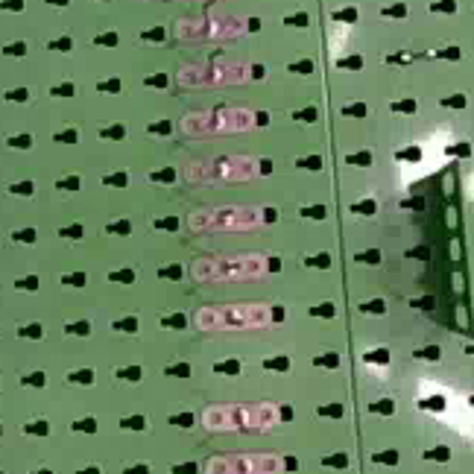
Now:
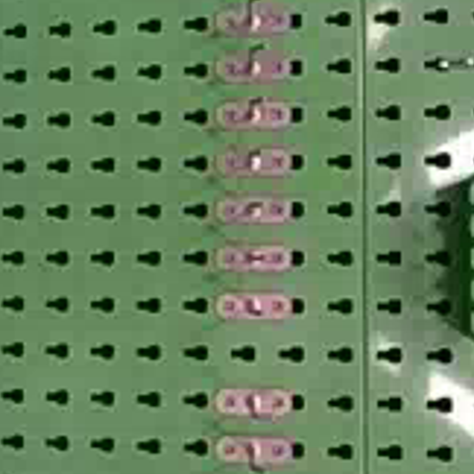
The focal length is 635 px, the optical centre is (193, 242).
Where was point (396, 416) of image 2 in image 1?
[388, 420]
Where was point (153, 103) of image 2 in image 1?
[115, 117]
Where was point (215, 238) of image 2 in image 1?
[188, 250]
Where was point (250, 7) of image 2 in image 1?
[206, 14]
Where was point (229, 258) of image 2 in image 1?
[204, 270]
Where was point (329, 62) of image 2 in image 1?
[290, 64]
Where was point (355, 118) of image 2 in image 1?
[321, 118]
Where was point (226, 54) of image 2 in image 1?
[186, 62]
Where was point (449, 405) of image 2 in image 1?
[441, 403]
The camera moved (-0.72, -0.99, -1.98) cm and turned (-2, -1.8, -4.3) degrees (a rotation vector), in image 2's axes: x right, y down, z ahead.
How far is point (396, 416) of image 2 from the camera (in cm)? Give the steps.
In image 1: (388, 420)
Lens distortion: small
With the camera's turn undone = (388, 420) rotated by (2, 1.8, 4.3) degrees = (395, 413)
Parallax in y = 413 − 416 = -3 px, too small to triangulate
Depth ≈ 64.7 cm
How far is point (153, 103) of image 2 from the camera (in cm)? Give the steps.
In image 1: (115, 117)
Lens distortion: small
With the camera's turn undone = (115, 117) rotated by (2, 1.8, 4.3) degrees = (145, 89)
Parallax in y = 89 − 103 = -14 px
Pixels from centre = 89 − 242 = -153 px
Depth = (focal length × move down − pixels from centre × move ahead) / parallax = (635 × (-0.99) − (-153) × (-1.98)) / (-14) = (-628.65 − 302.94) / (-14) = -931.59 / (-14) = 66.5 cm
